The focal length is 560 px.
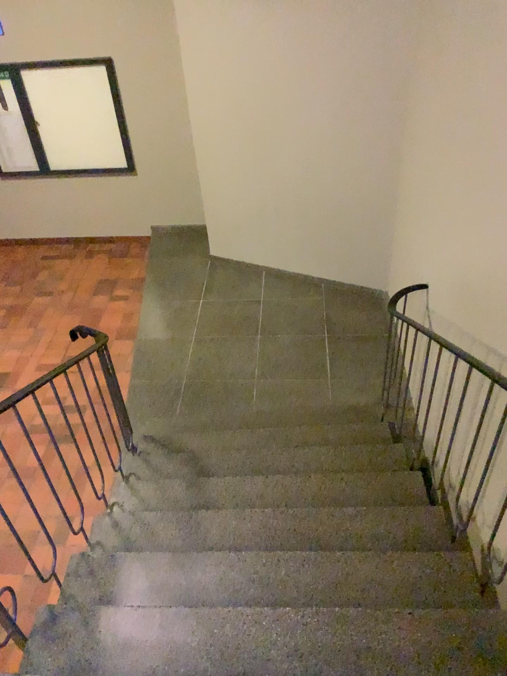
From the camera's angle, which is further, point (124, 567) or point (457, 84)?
point (457, 84)

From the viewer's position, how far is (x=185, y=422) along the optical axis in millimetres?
3930

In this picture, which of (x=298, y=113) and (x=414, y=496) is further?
(x=298, y=113)

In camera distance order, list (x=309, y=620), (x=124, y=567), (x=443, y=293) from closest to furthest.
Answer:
(x=309, y=620) < (x=124, y=567) < (x=443, y=293)

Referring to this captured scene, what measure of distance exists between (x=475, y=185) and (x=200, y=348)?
9.32ft

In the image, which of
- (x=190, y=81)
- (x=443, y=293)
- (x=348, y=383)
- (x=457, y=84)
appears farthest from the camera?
(x=190, y=81)

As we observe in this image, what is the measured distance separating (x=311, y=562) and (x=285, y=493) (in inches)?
24.5

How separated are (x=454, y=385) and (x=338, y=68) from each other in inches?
104

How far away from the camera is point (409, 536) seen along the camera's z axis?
7.92ft

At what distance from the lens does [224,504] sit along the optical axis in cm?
280

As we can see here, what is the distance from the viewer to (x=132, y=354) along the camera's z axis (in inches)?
190

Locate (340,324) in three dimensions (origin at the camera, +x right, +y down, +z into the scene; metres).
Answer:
(0.78, -0.05, 4.98)

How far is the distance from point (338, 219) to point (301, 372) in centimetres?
142

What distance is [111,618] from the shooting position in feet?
6.44

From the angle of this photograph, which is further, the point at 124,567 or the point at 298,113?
the point at 298,113

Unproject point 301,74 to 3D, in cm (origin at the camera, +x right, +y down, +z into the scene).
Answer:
(37, -197, 430)

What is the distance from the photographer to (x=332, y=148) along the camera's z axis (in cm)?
453

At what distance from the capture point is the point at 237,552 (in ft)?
7.79

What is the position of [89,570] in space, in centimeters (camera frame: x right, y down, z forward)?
(-65, 96, 226)

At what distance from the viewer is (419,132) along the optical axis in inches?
139

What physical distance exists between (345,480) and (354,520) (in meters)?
0.41

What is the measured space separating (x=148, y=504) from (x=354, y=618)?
1.27 meters

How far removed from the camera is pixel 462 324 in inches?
109
